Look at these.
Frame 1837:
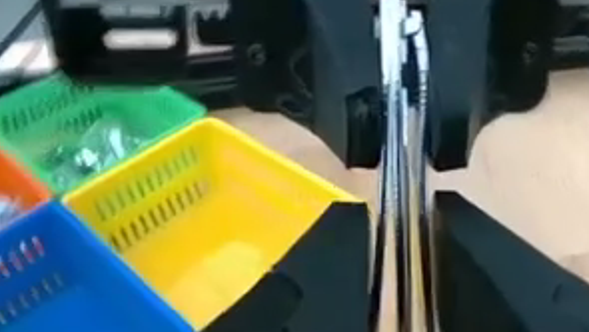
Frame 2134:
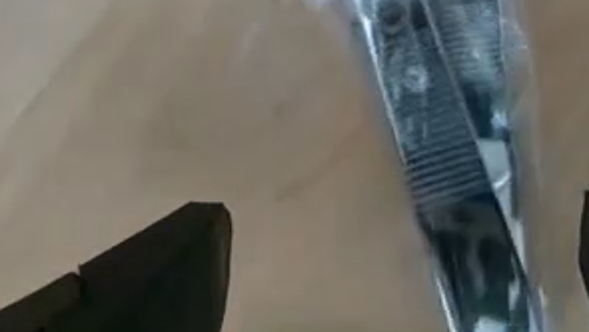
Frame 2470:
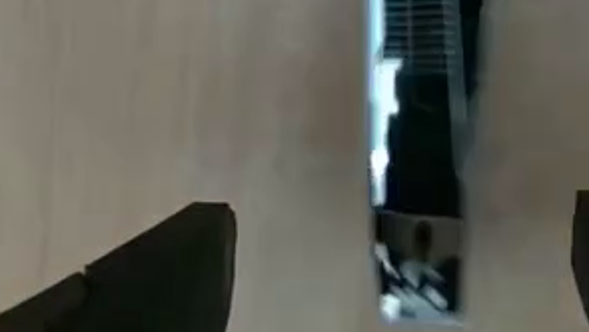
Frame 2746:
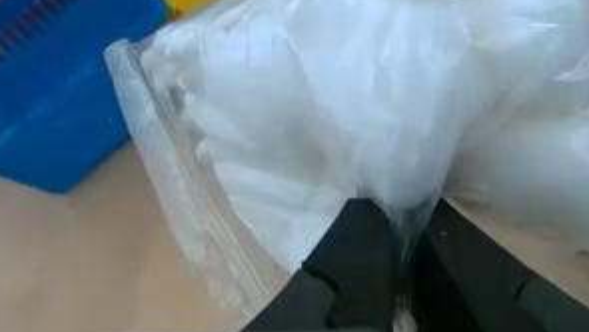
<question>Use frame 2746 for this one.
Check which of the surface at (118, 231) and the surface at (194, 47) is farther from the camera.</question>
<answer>the surface at (118, 231)</answer>
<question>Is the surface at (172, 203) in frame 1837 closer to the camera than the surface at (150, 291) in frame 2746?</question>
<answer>no</answer>
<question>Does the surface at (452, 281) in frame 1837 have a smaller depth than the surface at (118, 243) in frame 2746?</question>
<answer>yes</answer>
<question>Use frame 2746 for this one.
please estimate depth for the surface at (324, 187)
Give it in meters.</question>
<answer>~0.10 m</answer>
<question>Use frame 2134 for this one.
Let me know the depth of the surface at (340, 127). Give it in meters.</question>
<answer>~0.12 m</answer>
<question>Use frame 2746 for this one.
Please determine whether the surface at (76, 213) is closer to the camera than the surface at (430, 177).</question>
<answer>no</answer>
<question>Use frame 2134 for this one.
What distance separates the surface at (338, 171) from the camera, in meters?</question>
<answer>~0.12 m</answer>
